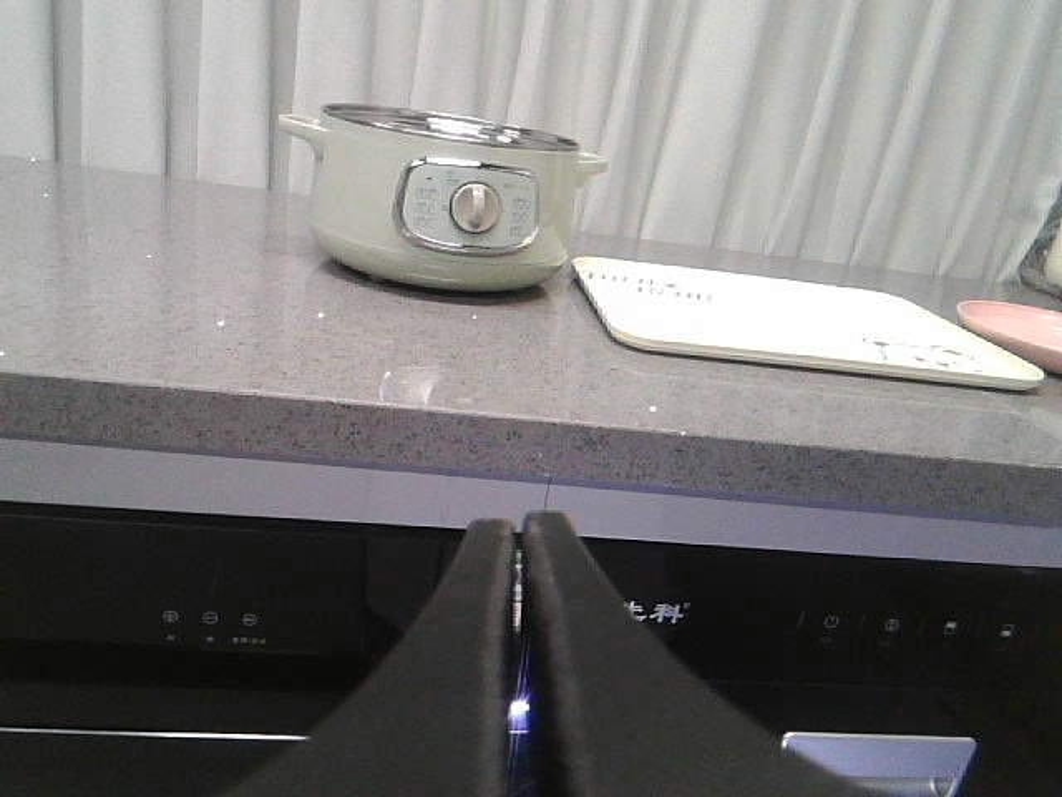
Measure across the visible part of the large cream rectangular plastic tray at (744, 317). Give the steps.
True size: about 38.0 cm
Edges: (592, 300), (994, 346)
Apparent size = sqrt((994 - 592)^2 + (346 - 300)^2) = 405 px
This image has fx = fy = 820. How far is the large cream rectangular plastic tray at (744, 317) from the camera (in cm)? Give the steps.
Depth = focal length * true size / apparent size = 820 * 38.0 / 405 = 76.9 cm
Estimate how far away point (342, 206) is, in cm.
68.8
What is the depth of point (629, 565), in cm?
55.9
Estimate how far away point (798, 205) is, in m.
1.131
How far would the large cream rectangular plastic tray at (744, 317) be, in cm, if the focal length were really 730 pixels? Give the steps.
Depth = focal length * true size / apparent size = 730 * 38.0 / 405 = 68.5 cm
